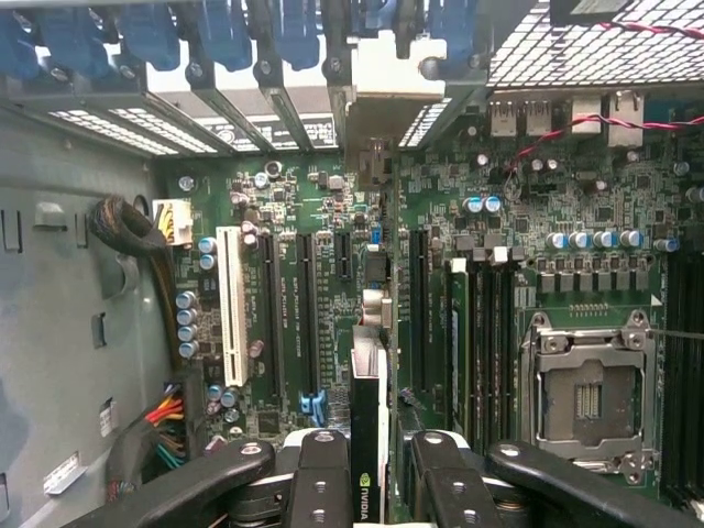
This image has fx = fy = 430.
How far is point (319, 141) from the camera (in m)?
0.215
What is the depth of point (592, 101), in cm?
20.5
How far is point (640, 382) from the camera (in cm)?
24.3
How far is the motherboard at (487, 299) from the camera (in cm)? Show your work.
Real size: about 27.6 cm
Edges: (176, 273), (666, 315)
Size in the image = sqrt((666 - 176)^2 + (315 - 273)^2) = 492 px
Distance = focal length * real size / size in the image = 430 * 27.6 / 492 = 24.1 cm
